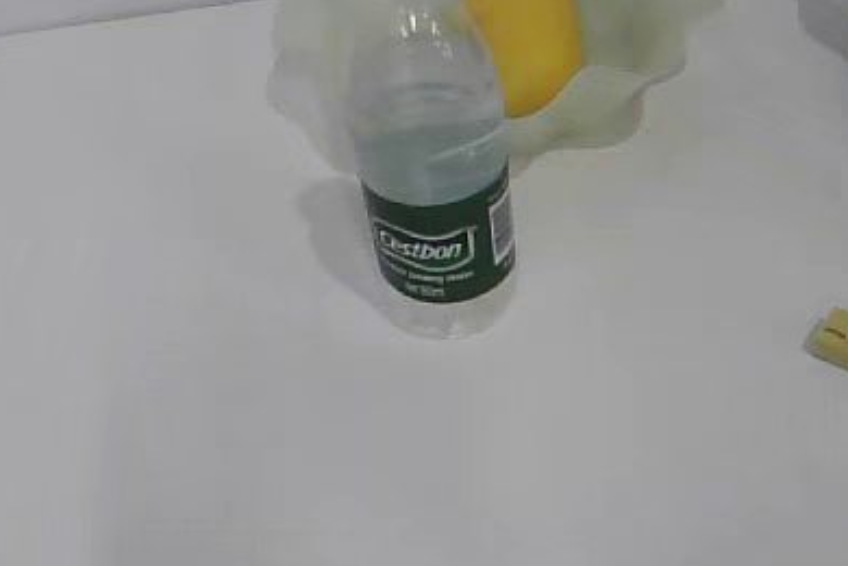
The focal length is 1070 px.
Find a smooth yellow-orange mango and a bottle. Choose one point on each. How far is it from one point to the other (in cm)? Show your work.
Smooth yellow-orange mango: pixel (522, 3), depth ≈ 52.0 cm
Bottle: pixel (425, 107), depth ≈ 37.9 cm
Offset in the image plane ≈ 9.8 cm
Depth offset = 52.0 − 37.9 = 14.1 cm
Distance = √(offset in the image plane² + depth offset²) = √(9.8² + 14.1²) = 17.2 cm
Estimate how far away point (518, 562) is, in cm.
39.9
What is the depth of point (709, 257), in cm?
49.4
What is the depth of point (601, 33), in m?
0.58
